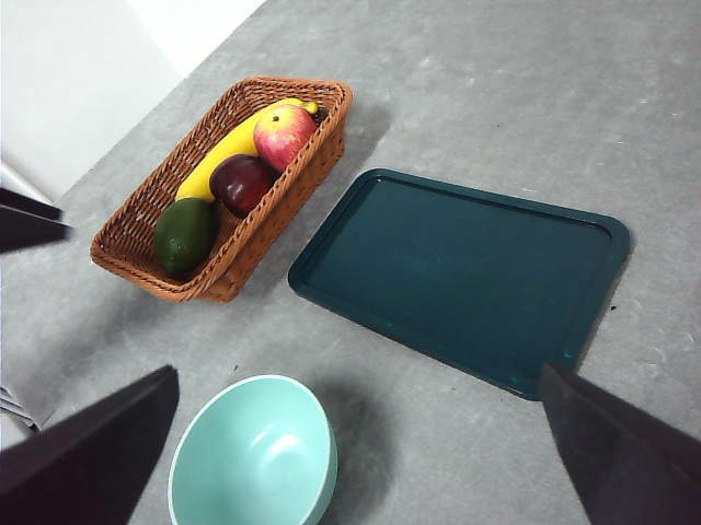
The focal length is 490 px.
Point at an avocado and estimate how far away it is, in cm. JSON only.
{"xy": [184, 233], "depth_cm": 50.7}
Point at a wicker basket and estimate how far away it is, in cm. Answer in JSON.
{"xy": [144, 224], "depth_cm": 56.7}
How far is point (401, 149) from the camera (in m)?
0.542
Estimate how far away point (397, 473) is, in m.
0.346
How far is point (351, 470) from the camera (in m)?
0.359
